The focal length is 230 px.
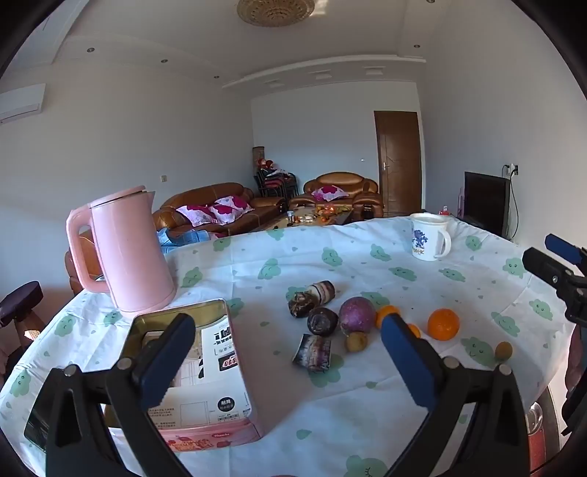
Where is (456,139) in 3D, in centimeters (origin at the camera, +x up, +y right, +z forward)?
(154.7, 233.8, 215.4)

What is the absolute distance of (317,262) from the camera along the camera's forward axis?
49.7 cm

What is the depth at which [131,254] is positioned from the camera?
1.060 ft

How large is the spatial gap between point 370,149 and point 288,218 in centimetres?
284.0

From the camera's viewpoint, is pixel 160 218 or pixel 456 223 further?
pixel 160 218

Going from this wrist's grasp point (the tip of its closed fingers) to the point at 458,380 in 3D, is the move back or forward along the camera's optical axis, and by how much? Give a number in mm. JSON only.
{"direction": "back", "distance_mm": 81}

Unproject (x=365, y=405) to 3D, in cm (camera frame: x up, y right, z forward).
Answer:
(-15.2, 7.7, 17.2)

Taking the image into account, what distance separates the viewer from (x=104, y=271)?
31.2cm

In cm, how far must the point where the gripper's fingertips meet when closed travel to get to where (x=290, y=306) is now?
20.4

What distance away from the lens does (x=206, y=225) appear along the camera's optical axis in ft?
7.447

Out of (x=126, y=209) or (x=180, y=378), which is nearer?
(x=180, y=378)

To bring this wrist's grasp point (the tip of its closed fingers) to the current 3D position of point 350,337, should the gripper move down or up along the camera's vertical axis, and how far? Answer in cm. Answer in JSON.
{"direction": "down", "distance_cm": 6.8}

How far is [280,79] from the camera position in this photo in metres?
3.321

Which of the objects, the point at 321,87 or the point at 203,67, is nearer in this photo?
the point at 203,67

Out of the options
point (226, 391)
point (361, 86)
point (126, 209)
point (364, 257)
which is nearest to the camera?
point (226, 391)

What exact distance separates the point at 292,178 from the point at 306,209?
72.11 inches

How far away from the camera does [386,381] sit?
0.196 m

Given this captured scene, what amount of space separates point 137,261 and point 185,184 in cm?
300.4

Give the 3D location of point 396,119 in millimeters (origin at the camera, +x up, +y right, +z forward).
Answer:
(2553, 2111, 3433)

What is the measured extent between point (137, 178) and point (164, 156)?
1.783 ft

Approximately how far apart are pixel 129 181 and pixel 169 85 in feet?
5.258

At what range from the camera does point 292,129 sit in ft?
13.582

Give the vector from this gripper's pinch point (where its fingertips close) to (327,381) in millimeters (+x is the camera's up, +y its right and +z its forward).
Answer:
(-106, 44, 80)

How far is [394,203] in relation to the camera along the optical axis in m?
4.037

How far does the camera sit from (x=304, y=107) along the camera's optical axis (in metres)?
3.893

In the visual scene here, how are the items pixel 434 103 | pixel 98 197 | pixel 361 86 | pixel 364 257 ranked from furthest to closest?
pixel 361 86 → pixel 434 103 → pixel 98 197 → pixel 364 257

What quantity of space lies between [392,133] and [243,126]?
300.0 centimetres
